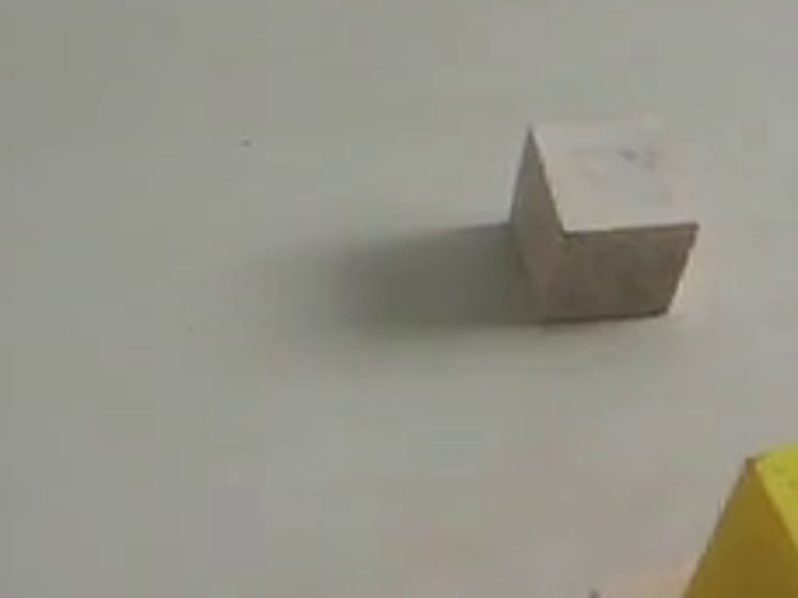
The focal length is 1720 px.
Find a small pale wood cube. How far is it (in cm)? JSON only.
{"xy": [603, 215], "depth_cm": 44.8}
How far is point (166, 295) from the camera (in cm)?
46.3
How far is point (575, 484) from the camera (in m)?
0.450
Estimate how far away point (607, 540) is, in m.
0.441
